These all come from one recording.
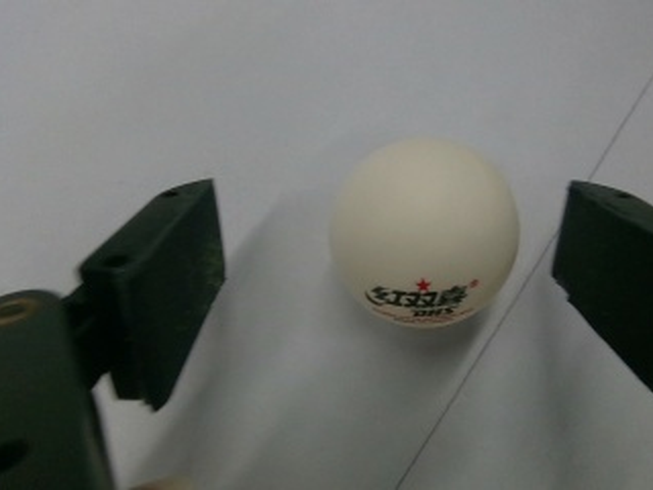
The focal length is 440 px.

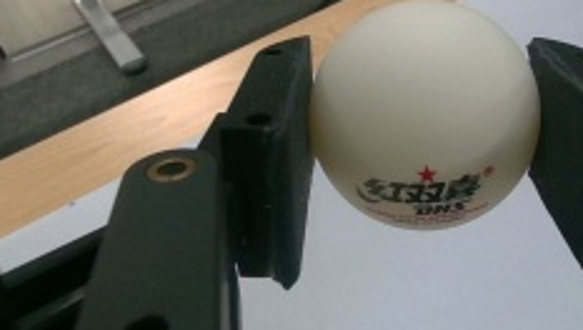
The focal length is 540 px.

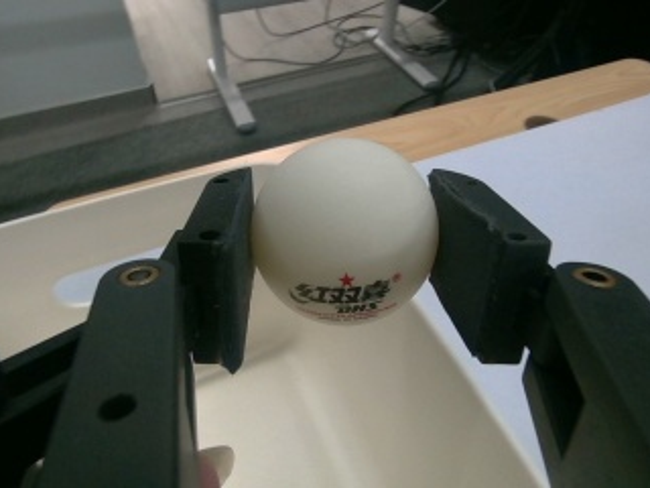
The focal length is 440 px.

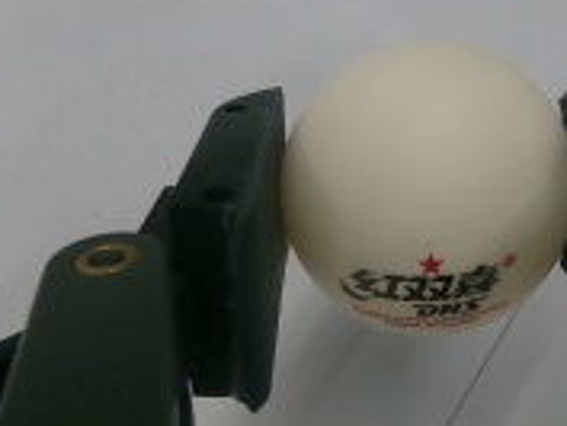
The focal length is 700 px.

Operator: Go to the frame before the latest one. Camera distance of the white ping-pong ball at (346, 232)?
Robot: 96 mm
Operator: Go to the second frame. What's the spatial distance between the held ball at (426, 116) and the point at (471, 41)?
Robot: 17 mm
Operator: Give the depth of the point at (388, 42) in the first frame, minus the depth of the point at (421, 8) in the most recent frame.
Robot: -31 mm
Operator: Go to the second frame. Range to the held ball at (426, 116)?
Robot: 92 mm
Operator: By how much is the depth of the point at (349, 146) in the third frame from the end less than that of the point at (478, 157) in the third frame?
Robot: 340 mm
